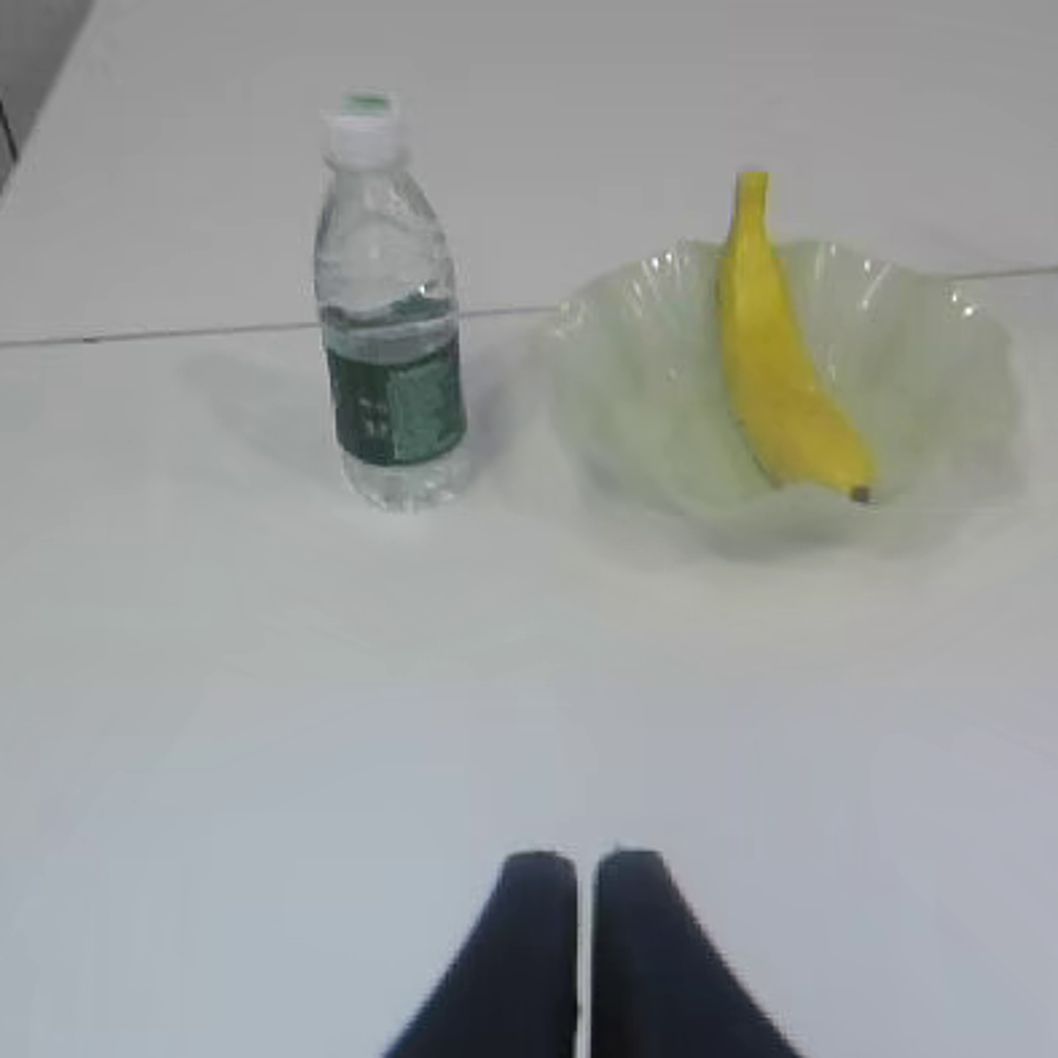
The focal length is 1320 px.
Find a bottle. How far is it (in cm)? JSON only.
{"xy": [390, 318], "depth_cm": 52.8}
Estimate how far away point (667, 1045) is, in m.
0.085
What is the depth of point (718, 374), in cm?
65.0
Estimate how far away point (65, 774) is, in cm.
48.8
